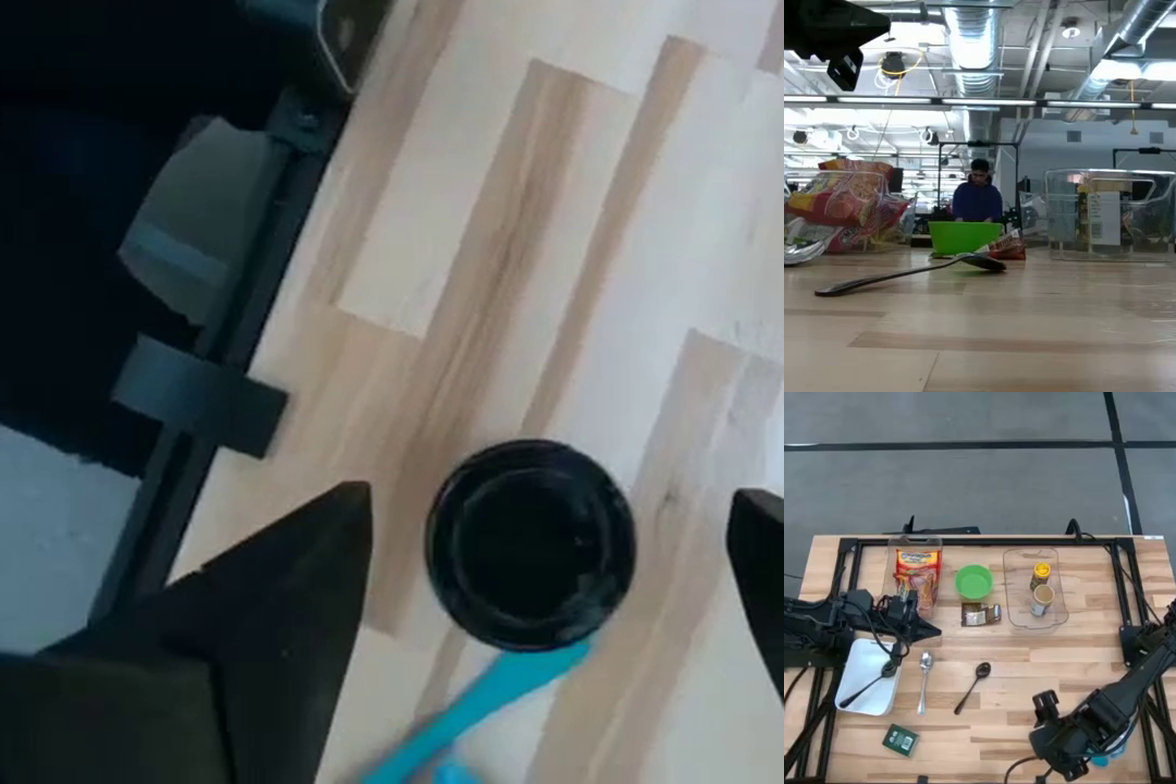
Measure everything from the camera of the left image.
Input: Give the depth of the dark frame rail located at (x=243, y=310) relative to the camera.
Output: 9.9 inches
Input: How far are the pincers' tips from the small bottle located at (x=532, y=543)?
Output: 1.5 inches
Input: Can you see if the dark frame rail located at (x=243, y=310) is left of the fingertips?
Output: yes
